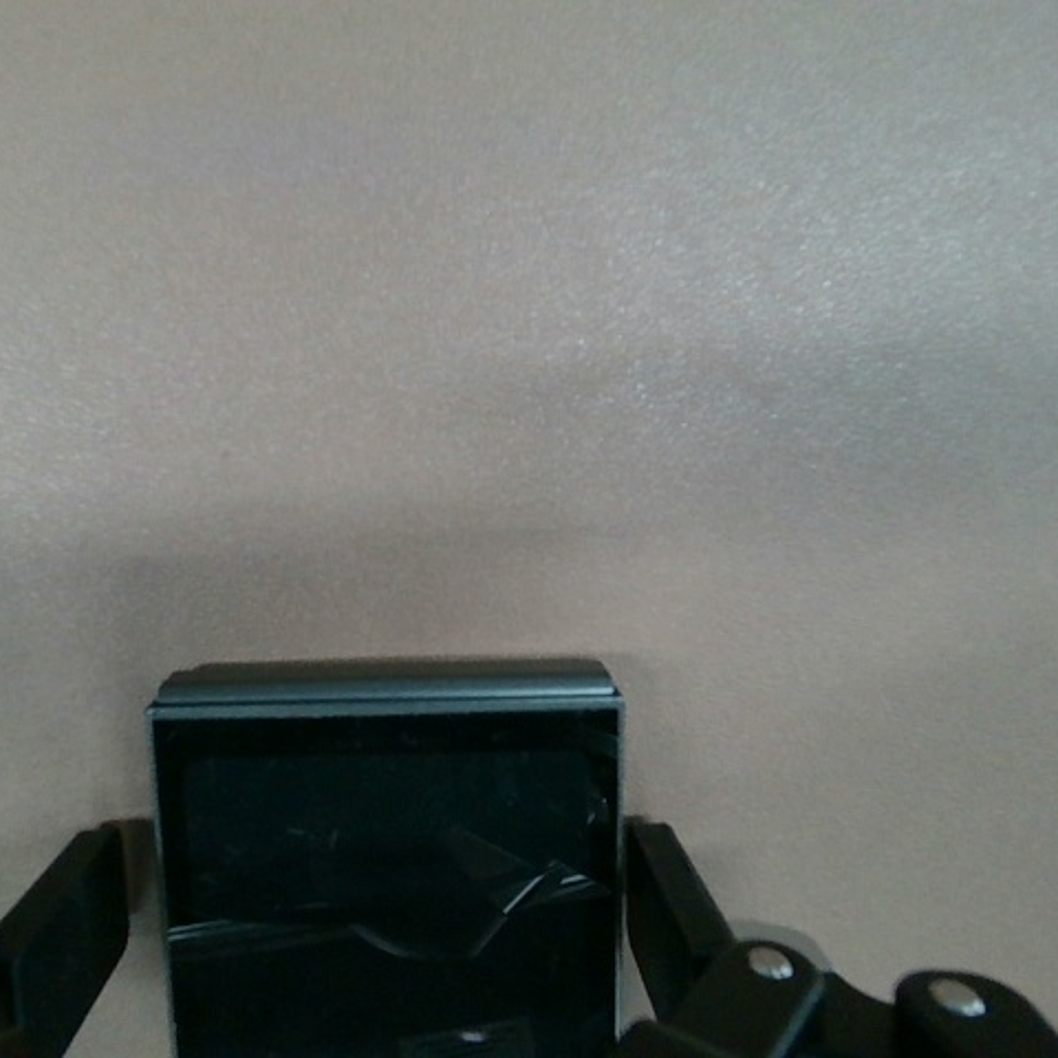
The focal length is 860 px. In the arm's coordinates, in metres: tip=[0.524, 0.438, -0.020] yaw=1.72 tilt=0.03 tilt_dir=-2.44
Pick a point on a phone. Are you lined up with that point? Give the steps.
Phone: pixel (391, 849)
Spot straight below the gripper: (377, 842)
Error right in the picture ≈ 0.005 m
Error up in the picture ≈ 0.013 m
Picture right, in the arm's axes = (cos(yaw), sin(yaw)) = (cos(1.72), sin(1.72)) = (-0.149, 0.989)
Picture up, in the arm's axes = (-sin(yaw), cos(yaw)) = (-0.989, -0.149)
Move = error right × picture right + error up × picture up = 0.005 × (-0.149, 0.989) + 0.013 × (-0.989, -0.149) = (-0.014, 0.003) m
Goal = tip + move = (0.524, 0.438) + (-0.014, 0.003) = (0.510, 0.441) m
Length of the move = √((-0.014)² + 0.003²) = 0.014 m
Lined up (within 0.02 m)? 0.014 < 0.02, so yes
